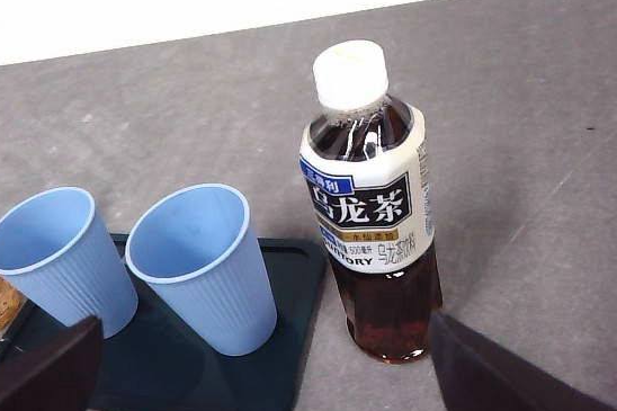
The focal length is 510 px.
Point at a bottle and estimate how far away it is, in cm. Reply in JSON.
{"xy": [363, 152], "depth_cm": 22.2}
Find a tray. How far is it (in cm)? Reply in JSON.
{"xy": [160, 373], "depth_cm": 37.4}
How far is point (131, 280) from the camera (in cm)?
42.4
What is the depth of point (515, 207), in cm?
39.5
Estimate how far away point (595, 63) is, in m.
0.487
